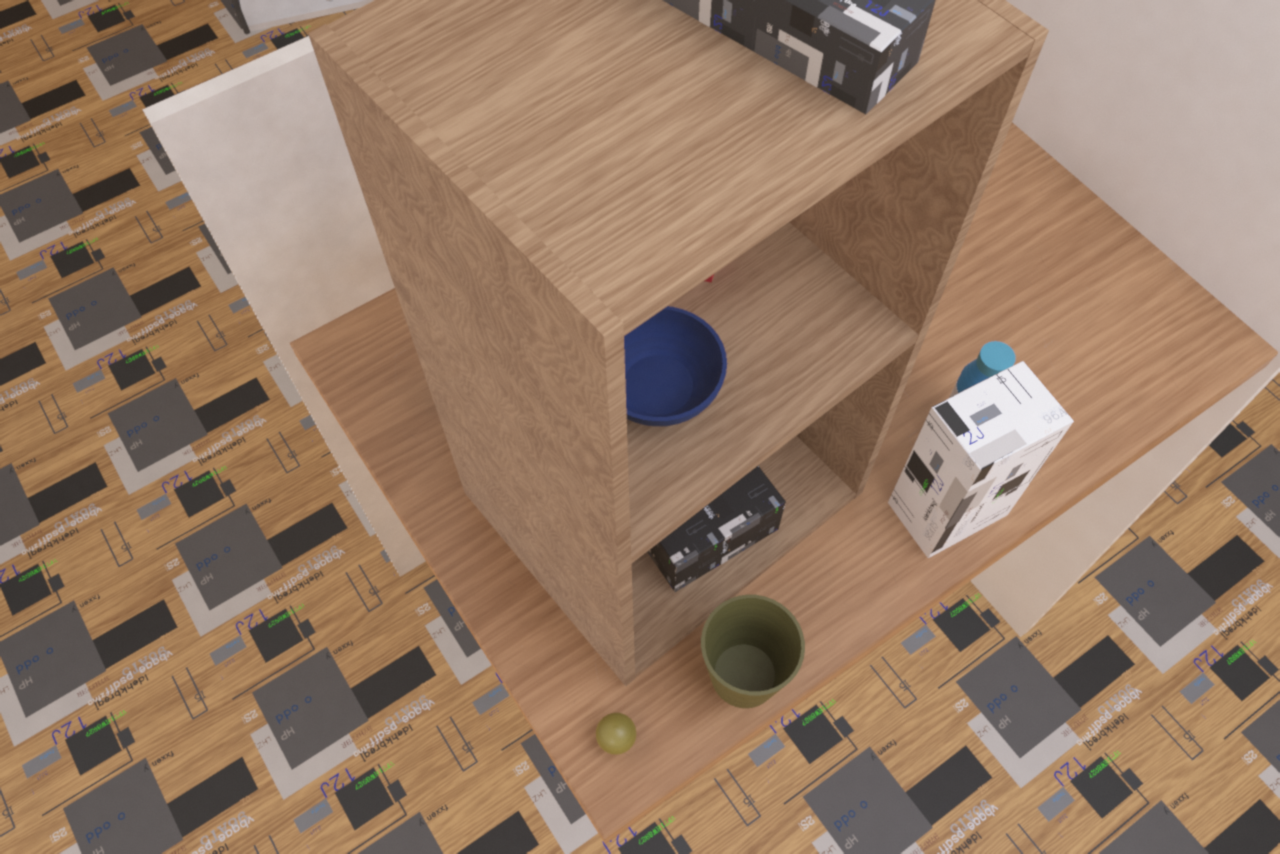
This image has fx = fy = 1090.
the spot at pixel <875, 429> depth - 90.7 centimeters
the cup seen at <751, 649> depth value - 94.4 centimeters
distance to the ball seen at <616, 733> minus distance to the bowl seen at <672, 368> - 12.2 centimeters
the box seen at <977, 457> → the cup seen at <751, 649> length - 25.9 centimeters
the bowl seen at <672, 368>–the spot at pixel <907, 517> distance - 34.2 centimeters
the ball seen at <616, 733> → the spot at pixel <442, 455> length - 32.3 centimeters
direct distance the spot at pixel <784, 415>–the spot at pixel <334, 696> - 132.4 centimeters
